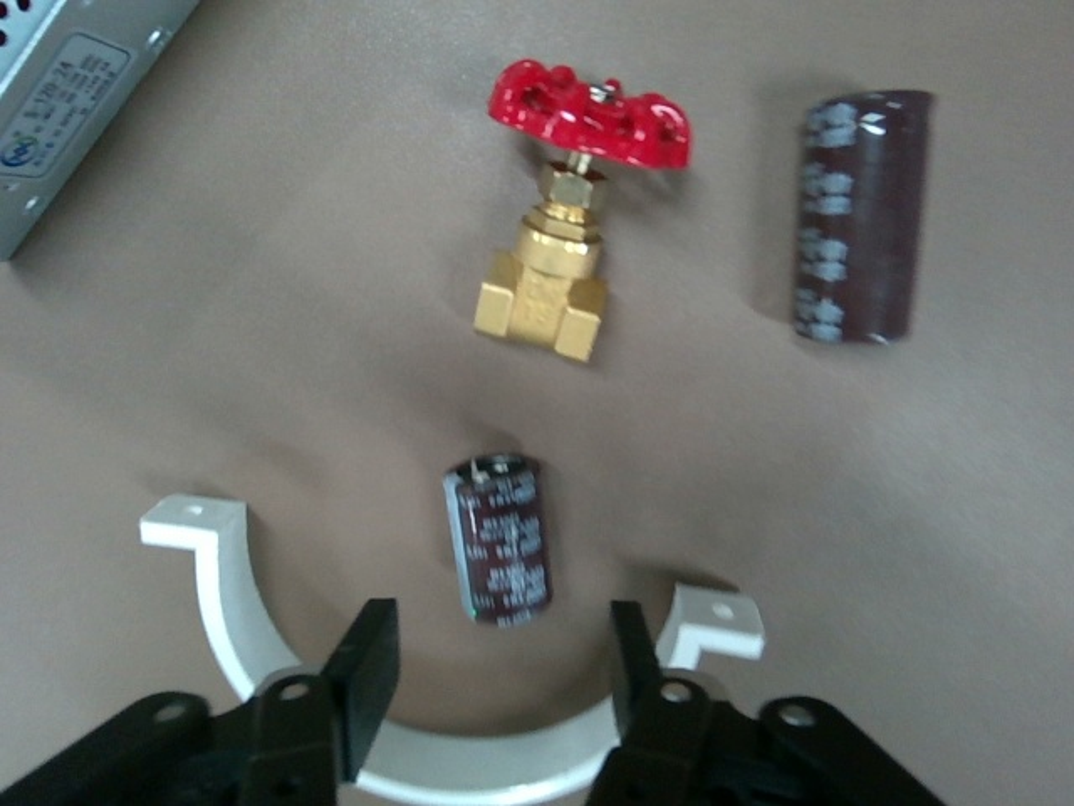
- Guess the length of the small dark electrolytic capacitor at column 500, row 541.
- approximately 5.3cm
- From this vantage point, how far off is the red handle?
- approximately 14.7cm
- Who is nearer to the camera, the small dark electrolytic capacitor at column 500, row 541 or the larger capacitor at column 861, row 215?
- the larger capacitor
